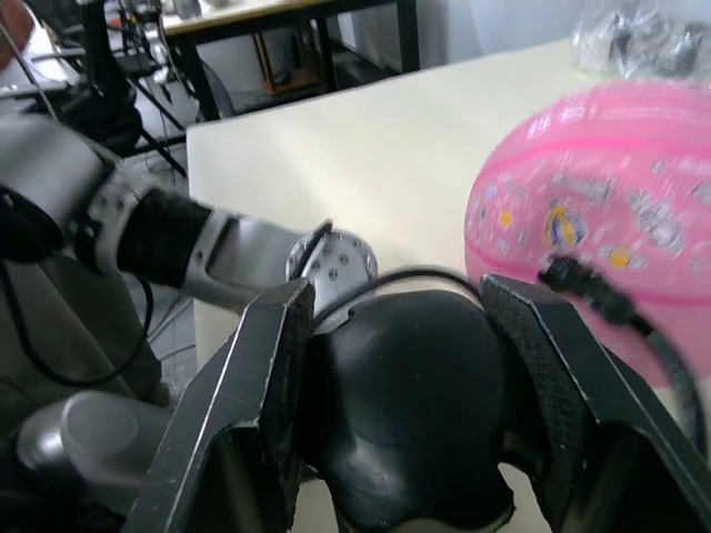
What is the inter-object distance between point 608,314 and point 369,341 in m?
0.151

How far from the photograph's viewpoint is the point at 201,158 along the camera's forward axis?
2.166 ft

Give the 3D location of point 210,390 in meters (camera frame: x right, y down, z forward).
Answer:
(-0.021, 0.018, 0.062)

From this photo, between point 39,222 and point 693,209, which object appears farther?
point 39,222

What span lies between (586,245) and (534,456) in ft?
0.516

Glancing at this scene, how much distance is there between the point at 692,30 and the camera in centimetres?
57.2

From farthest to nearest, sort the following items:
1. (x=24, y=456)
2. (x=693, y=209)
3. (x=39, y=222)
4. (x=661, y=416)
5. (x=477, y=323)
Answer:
(x=24, y=456) > (x=39, y=222) > (x=693, y=209) > (x=477, y=323) > (x=661, y=416)

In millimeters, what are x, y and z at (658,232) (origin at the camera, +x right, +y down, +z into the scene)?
(133, -13, 188)

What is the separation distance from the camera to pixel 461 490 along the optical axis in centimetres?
6.3

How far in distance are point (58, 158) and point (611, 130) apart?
11.50 inches

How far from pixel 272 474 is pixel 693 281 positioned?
0.207 m

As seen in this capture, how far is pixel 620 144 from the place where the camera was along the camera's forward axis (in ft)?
0.651

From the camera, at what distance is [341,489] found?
0.065 metres

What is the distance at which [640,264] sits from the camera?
191 millimetres

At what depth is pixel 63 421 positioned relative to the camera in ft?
1.205

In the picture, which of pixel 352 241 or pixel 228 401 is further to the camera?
pixel 352 241

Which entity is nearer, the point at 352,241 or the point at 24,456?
the point at 352,241

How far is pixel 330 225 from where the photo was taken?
0.275m

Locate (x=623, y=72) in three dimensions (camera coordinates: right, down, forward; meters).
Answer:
(0.397, -0.280, 0.633)

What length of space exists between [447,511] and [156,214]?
24.4 centimetres

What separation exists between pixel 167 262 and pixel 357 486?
0.227 m

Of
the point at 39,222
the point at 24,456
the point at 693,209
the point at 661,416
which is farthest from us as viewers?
the point at 24,456

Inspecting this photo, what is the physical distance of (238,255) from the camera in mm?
268
